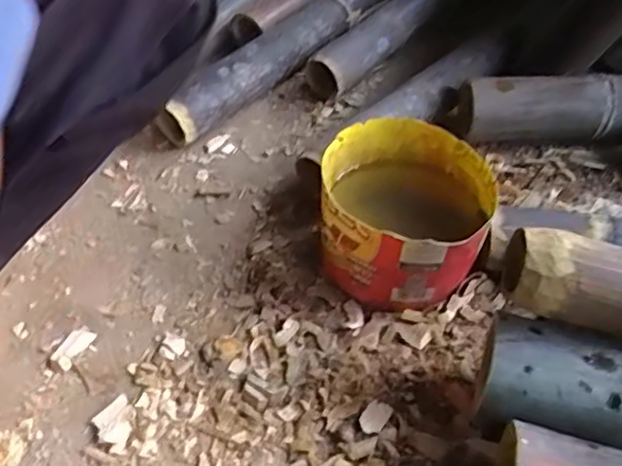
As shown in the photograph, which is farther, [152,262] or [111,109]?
[152,262]

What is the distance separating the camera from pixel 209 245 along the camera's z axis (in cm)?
59.8

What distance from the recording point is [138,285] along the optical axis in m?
0.572

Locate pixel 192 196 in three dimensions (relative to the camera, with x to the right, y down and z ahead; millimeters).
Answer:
(-125, -39, 650)

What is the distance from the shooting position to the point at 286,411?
472mm

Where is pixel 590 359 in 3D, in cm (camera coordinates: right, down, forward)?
(18.4, 8.3, 38.9)

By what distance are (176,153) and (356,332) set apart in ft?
1.025

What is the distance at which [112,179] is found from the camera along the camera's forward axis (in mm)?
672

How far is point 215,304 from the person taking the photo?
21.66 inches

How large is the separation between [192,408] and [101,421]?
6.7 cm

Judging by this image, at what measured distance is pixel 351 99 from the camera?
2.468 ft

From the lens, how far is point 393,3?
2.488 feet

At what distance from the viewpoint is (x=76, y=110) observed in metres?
0.392

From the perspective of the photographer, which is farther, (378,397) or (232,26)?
(232,26)

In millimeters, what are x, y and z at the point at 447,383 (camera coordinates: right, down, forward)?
(108, 120, 477)

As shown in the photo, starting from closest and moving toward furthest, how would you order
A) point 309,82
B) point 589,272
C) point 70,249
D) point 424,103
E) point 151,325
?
point 589,272 → point 151,325 → point 70,249 → point 424,103 → point 309,82

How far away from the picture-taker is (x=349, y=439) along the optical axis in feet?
1.477

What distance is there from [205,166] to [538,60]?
415 millimetres

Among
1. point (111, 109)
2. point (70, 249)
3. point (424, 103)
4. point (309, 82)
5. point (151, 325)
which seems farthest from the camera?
point (309, 82)

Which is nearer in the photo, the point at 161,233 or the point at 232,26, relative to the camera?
the point at 161,233

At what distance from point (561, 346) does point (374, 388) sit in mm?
153

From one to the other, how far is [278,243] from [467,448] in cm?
25.8

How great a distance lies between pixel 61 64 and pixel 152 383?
0.827 ft
